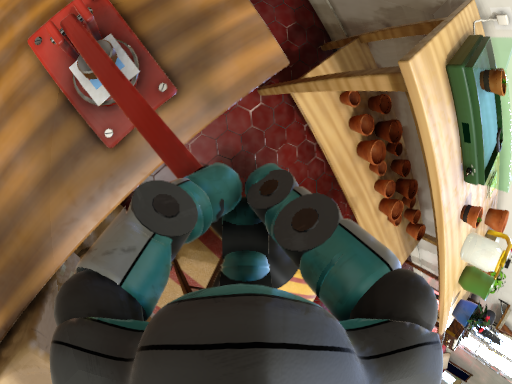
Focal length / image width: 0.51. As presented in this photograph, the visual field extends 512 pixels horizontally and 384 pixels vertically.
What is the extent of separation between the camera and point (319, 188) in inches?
55.10

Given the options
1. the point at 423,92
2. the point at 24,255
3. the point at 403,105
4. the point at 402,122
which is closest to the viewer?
the point at 24,255

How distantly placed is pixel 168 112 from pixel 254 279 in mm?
235

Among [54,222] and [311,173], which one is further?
[311,173]

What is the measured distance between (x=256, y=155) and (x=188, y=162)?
105.2 centimetres

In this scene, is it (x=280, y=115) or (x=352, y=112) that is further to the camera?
(x=280, y=115)

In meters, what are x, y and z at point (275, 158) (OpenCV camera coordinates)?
(0.092, -0.158, 1.232)

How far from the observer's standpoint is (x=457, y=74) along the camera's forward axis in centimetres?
41.2

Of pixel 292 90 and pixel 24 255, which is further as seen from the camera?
pixel 292 90

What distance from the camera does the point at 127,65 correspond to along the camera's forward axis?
0.20 metres

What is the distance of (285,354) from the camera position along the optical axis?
1.03 inches

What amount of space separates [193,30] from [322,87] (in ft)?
1.79

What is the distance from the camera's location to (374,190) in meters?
1.21

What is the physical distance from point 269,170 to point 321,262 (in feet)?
0.17

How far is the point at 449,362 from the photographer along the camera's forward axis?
317.6 cm

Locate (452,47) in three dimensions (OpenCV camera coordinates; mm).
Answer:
(467, -343, 433)

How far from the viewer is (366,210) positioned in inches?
48.11

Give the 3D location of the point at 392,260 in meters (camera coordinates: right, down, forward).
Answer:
(0.035, 0.018, 0.060)

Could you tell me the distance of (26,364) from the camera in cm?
18.7

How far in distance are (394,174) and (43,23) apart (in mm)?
1450

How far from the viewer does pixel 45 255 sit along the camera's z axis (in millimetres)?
251

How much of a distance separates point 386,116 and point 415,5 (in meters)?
0.55

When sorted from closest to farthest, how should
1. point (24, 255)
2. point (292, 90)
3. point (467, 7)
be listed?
point (24, 255)
point (467, 7)
point (292, 90)
